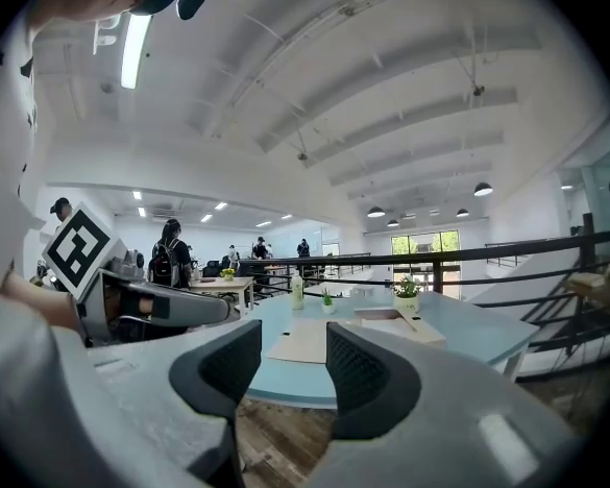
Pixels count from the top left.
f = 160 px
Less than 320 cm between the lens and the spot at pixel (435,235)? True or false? false
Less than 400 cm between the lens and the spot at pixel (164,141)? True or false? true
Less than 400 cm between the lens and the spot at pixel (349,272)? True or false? false
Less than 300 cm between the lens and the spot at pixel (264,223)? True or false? false
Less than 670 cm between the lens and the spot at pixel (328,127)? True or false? true
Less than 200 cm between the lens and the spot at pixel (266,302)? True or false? true
